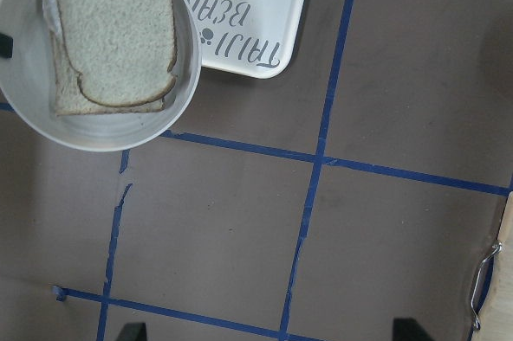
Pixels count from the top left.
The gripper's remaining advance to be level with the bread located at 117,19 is 217 millimetres.
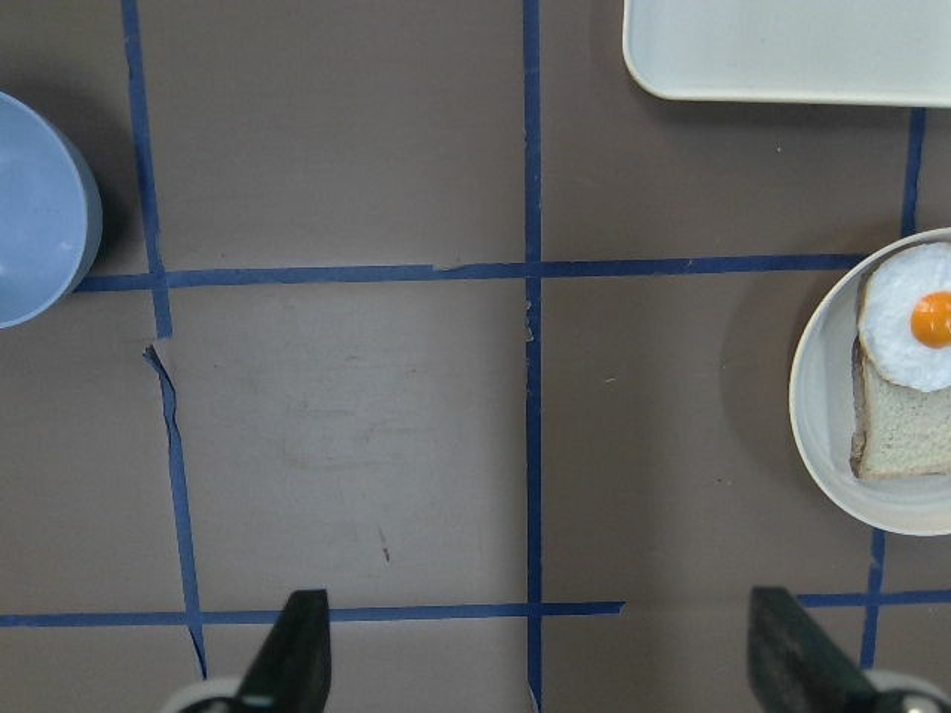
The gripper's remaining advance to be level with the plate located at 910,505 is 301 millimetres.
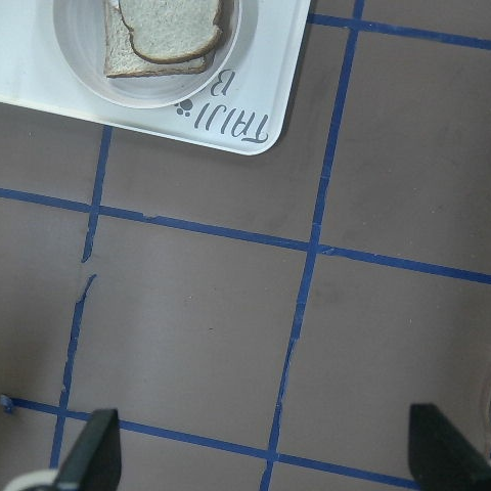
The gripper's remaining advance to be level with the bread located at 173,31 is 340 millimetres.
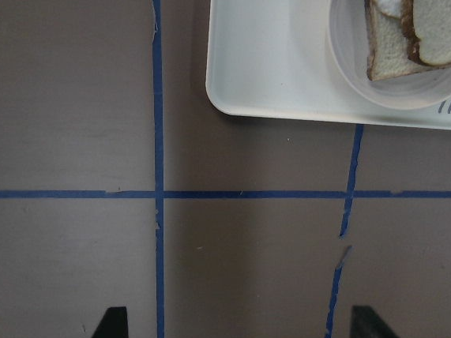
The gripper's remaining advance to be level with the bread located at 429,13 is 230 millimetres.
